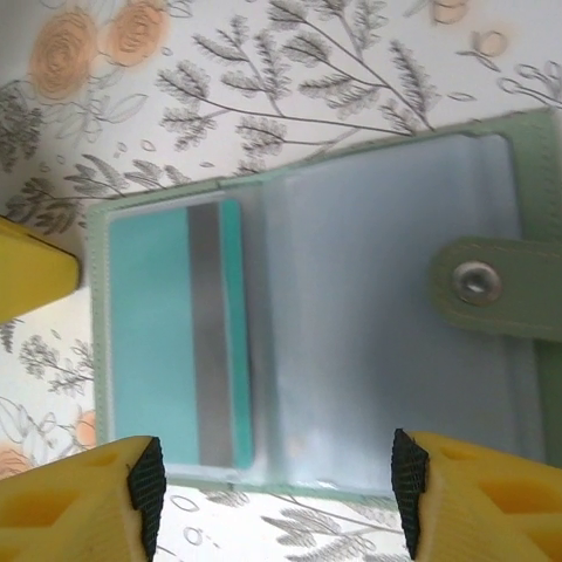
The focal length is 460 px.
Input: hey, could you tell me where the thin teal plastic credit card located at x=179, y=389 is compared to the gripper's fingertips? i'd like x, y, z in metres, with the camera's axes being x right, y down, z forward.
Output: (-0.032, 0.000, 0.059)
